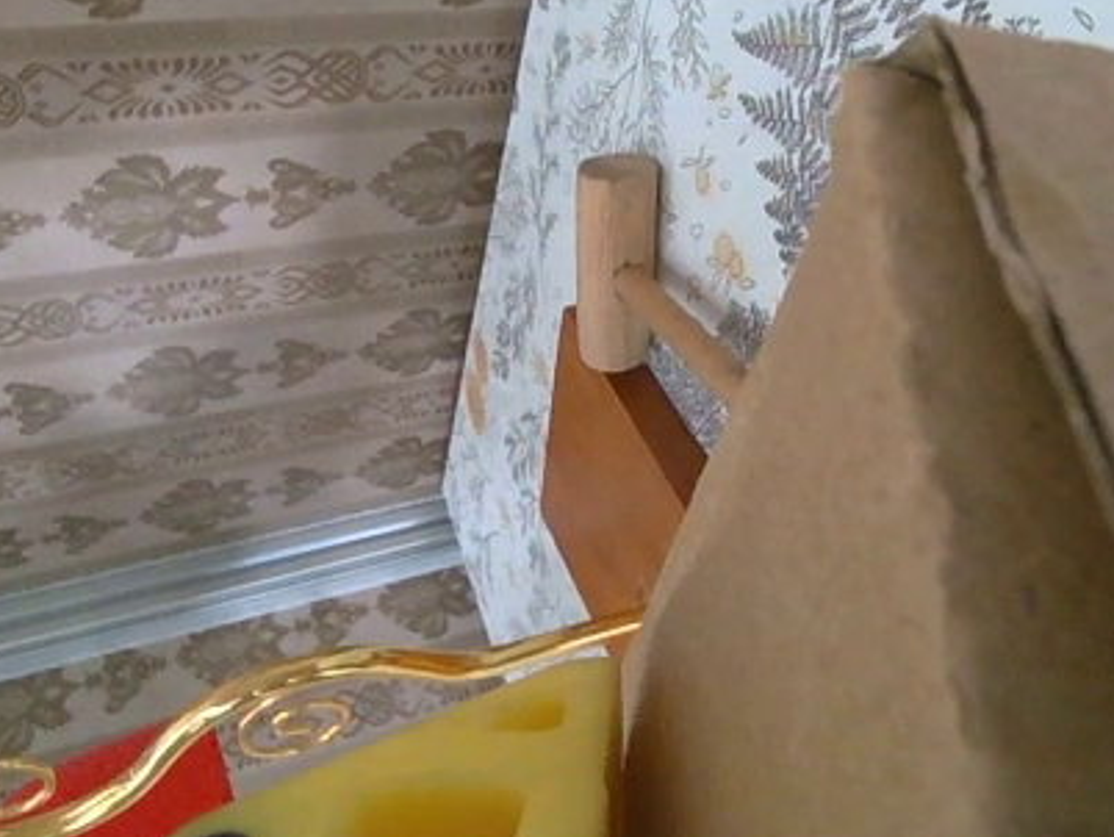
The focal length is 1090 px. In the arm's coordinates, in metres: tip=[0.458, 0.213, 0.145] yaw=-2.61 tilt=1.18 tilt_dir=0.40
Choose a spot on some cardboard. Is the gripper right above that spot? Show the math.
Cardboard: pixel (1095, 580)
Going straight down, the gripper lands: right of the picture
Gap right in the picture ≈ 0.040 m, ignoring height (the point only appears left of the landing spot because of the viewpoint)
Gap up in the picture ≈ 0.034 m
Picture right, in the arm's axes = (cos(yaw), sin(yaw)) = (cos(-2.61), sin(-2.61)) = (-0.862, -0.507)
Picture up, in the arm's axes = (-sin(yaw), cos(yaw)) = (0.507, -0.862)
Move = gap right · picture right + gap up · picture up = 0.040 · (-0.862, -0.507) + 0.034 · (0.507, -0.862) = (-0.017, -0.050) m
Target = tip + move = (0.458, 0.213) + (-0.017, -0.050) = (0.441, 0.163) m
Length of the move = √((-0.017)² + (-0.050)²) = 0.053 m
Lined up (within 0.02 m)? 0.053 ≥ 0.02, so no
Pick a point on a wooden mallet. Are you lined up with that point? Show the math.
Wooden mallet: pixel (622, 300)
Going straight down, the gripper lands: right of the picture
Gap right in the picture ≈ -0.253 m
Gap up in the picture ≈ -0.050 m
Picture right, in the arm's axes = (cos(yaw), sin(yaw)) = (cos(-2.61), sin(-2.61)) = (-0.862, -0.507)
Picture up, in the arm's axes = (-sin(yaw), cos(yaw)) = (0.507, -0.862)
Move = gap right · picture right + gap up · picture up = -0.253 · (-0.862, -0.507) + (-0.050) · (0.507, -0.862) = (0.193, 0.171) m
Target = tip + move = (0.458, 0.213) + (0.193, 0.171) = (0.651, 0.384) m
Length of the move = √(0.193² + 0.171²) = 0.258 m
Lined up (within 0.02 m)? 0.258 ≥ 0.02, so no
